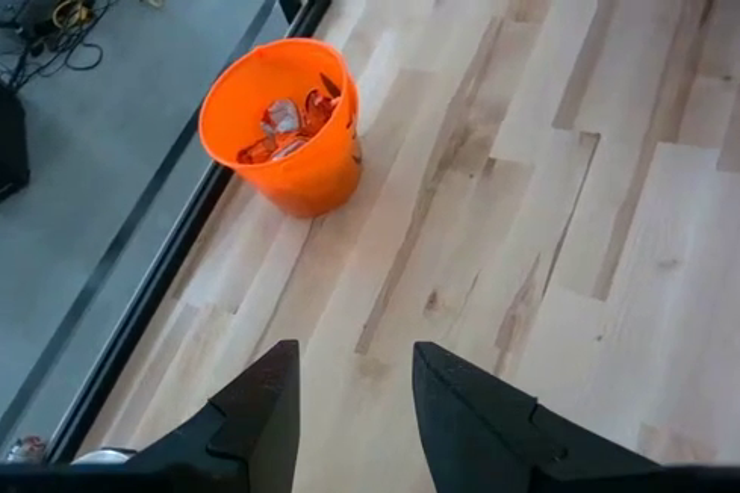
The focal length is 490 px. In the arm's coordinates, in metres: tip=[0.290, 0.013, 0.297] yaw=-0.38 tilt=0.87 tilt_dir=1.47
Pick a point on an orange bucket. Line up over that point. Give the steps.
Orange bucket: at (306, 180)
Going straight down, the gripper lands at: (456, 479)
Gap right in the picture ≈ -0.093 m
Gap up in the picture ≈ 0.250 m
Picture right, in the arm's axes = (cos(yaw), sin(yaw)) = (cos(-0.38), sin(-0.38)) = (0.929, -0.371)
Picture up, in the arm's axes = (-sin(yaw), cos(yaw)) = (0.371, 0.929)
Move = gap right × picture right + gap up × picture up = -0.093 × (0.929, -0.371) + 0.250 × (0.371, 0.929) = (0.006, 0.267) m
New position = tip + move = (0.290, 0.013) + (0.006, 0.267) = (0.296, 0.280) m
Length of the move = √(0.006² + 0.267²) = 0.267 m
Lined up before the move (within 0.02 m)? 0.267 ≥ 0.02, so no
